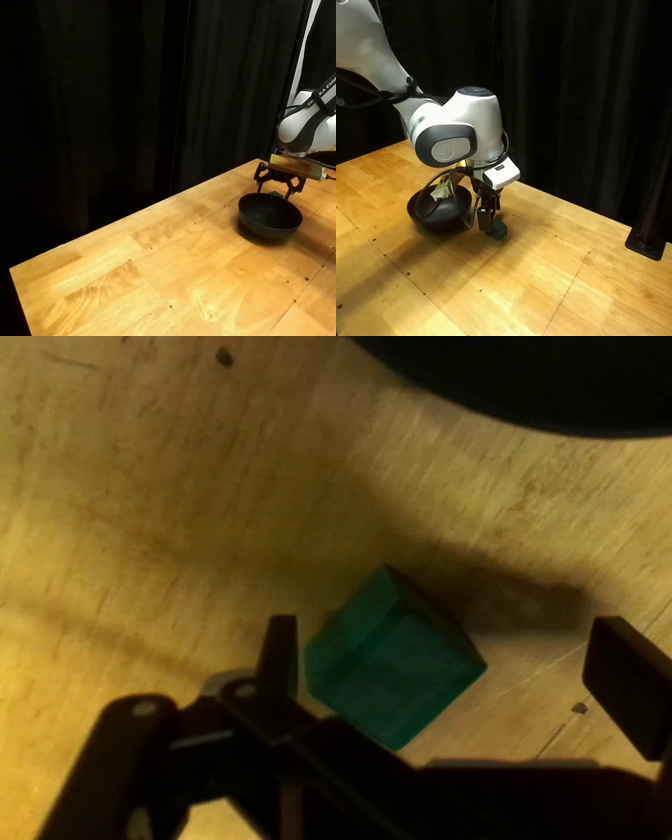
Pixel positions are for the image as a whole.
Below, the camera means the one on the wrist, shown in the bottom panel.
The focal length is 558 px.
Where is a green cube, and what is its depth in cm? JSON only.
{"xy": [396, 670], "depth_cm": 14.7}
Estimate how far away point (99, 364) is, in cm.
14.3
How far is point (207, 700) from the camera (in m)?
0.121
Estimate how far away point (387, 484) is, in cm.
16.0
